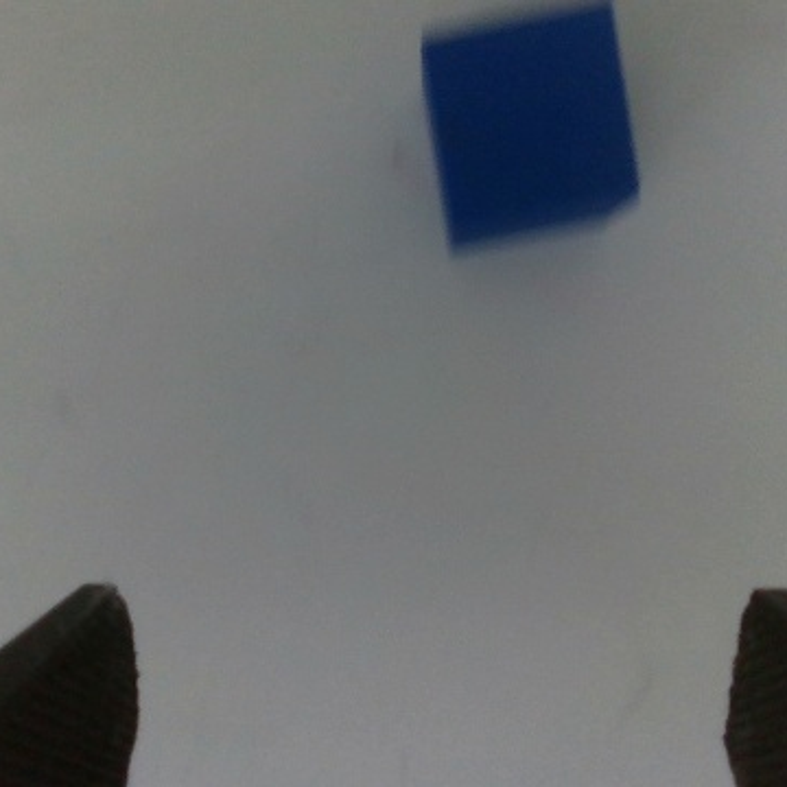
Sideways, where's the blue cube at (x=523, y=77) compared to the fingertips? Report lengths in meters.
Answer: 0.031 m right, more or less.
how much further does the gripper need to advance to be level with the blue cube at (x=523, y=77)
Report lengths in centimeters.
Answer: Roughly 17.3 cm ahead of the tips.
